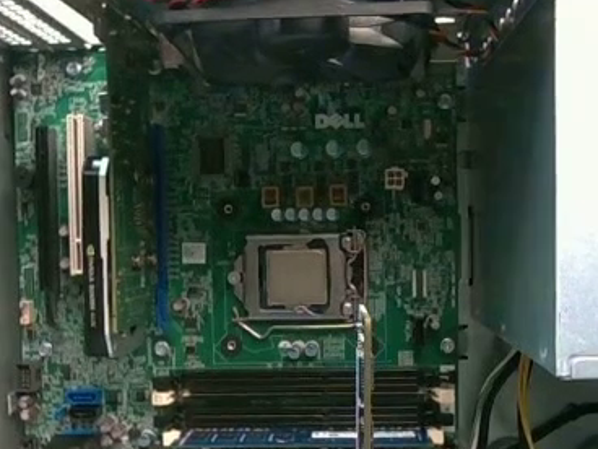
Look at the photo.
**Camera distance of the point at x=43, y=20? [millimeters]**
Roughly 317mm.

**Looking at this photo, is the point at x=569, y=370 or the processor socket at x=294, y=272 farther from where the picture was taken?**
The processor socket at x=294, y=272 is more distant.

**How far apart are the point at x=368, y=124 and the blue stick at x=277, y=436 in real space, point to point? [millimeters]**
The distance is about 173mm.

**Please report the distance between the lens and the blue stick at x=277, y=436. [millimeters]**
Estimated at 329mm.

**How far back from the lens is the point at x=108, y=433? [millimeters]**
Around 350mm.

**please estimate depth for the point at x=28, y=239
[millimeters]**
364mm, roughly.

**What's the depth to the point at x=514, y=401? [millimeters]**
The camera is 352mm from the point at x=514, y=401.

**Find the real distance, not the image one, between the point at x=514, y=401 and the point at x=43, y=20. [millimeters]**
Approximately 314mm.

